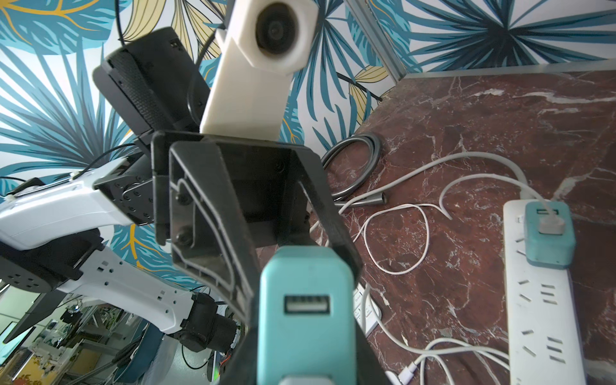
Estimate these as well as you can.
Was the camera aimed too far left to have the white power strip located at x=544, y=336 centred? yes
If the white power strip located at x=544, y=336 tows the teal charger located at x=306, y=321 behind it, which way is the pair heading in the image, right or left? right
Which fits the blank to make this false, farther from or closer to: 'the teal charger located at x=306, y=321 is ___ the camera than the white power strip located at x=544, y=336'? farther from
